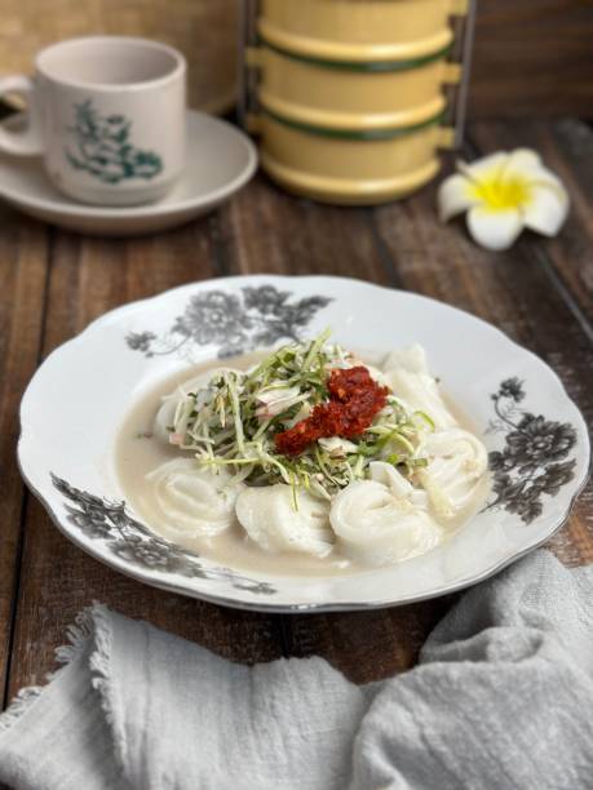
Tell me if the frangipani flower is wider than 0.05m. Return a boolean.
True
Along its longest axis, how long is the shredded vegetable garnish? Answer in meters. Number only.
0.112
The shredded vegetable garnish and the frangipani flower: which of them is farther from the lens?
frangipani flower
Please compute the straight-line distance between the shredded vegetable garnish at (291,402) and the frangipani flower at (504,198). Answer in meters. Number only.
0.299
